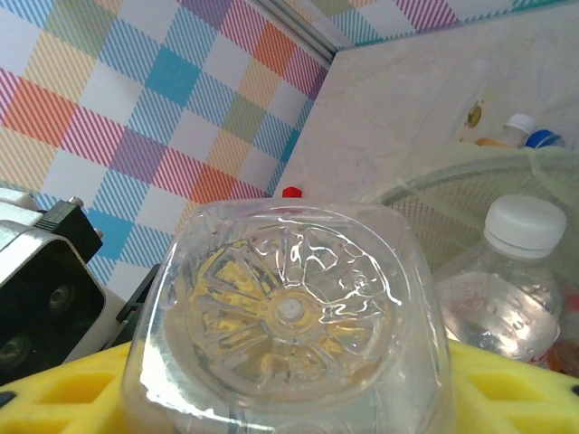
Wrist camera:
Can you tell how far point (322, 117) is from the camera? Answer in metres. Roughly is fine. 0.79
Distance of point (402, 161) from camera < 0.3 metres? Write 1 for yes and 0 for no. 0
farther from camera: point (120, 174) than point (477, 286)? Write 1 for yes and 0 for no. 1
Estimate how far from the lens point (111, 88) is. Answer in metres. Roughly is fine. 0.66
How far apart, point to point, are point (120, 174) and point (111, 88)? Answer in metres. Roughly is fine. 0.16
